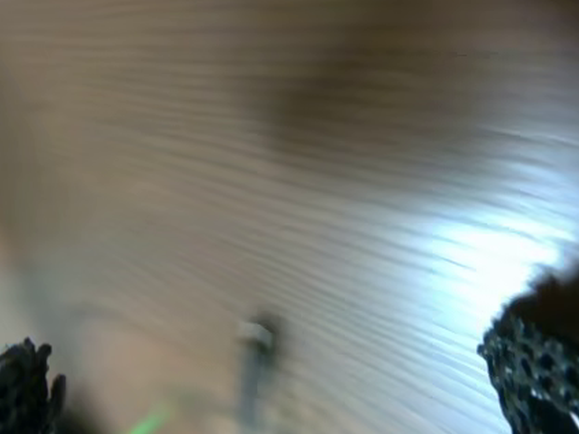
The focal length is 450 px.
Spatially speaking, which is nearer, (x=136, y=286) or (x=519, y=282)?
(x=519, y=282)

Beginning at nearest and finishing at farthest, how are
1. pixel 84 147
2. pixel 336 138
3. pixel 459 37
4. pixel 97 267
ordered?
pixel 459 37 → pixel 336 138 → pixel 84 147 → pixel 97 267

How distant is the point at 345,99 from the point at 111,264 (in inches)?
6.27

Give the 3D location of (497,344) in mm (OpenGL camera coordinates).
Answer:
(46, -28, -102)

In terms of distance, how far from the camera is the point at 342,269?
12.2 cm

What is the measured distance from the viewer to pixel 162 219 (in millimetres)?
169

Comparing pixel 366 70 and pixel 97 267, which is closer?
pixel 366 70

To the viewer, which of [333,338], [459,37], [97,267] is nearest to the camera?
[459,37]

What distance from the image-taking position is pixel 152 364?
22.7 centimetres

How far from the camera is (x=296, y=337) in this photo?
146 mm

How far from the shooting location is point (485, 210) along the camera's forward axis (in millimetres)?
92

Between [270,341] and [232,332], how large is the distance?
0.02 m

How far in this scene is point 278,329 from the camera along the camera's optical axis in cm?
15.0

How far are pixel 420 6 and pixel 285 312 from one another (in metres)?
0.10

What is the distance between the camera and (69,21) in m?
0.16

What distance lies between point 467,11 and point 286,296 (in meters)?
0.09

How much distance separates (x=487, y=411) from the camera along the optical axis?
0.09 meters

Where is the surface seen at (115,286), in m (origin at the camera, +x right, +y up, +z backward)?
(-0.088, -0.035, -0.220)

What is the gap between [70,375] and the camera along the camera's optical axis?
1.108 ft

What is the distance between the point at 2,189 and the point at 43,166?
86mm

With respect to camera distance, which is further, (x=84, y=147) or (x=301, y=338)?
(x=84, y=147)

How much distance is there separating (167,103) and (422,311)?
0.10 metres

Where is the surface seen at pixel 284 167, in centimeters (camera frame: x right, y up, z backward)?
(-0.2, 1.3, -12.1)
